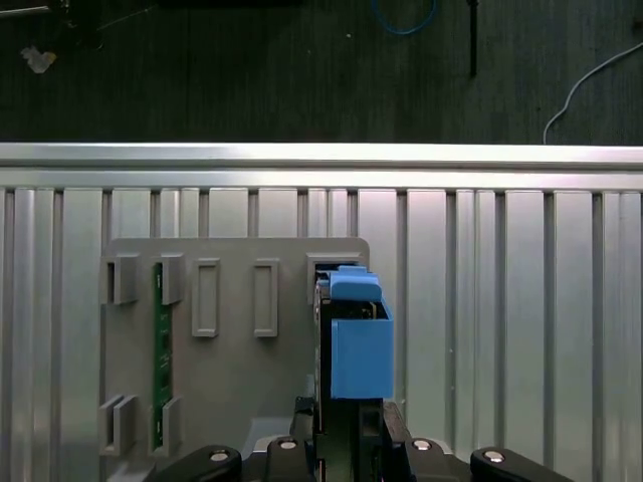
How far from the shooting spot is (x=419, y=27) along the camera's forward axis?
1.138 meters

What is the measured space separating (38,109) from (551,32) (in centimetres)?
150.8

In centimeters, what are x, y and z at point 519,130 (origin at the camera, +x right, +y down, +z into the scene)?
(57.3, -33.6, 114.2)

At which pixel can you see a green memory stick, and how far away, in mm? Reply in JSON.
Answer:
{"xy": [158, 340], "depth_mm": 285}

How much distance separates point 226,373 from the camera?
1.009ft

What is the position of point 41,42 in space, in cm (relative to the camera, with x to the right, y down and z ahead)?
(-81.3, -59.0, 114.1)

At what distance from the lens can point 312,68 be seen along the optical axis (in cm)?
113.6

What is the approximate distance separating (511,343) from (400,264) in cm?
11.0

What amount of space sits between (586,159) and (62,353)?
44.6 cm

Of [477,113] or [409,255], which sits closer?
[409,255]

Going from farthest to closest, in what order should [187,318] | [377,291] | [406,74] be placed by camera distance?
[406,74] → [187,318] → [377,291]

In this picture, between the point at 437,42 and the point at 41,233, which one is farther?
the point at 437,42

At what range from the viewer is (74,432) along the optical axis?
1.031 ft

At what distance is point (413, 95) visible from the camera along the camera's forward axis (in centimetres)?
113.7

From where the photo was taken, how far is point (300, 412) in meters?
0.137

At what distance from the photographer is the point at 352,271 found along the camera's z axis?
0.153 metres

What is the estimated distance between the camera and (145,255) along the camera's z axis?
30.6 cm

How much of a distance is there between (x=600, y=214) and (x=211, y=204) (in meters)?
0.313
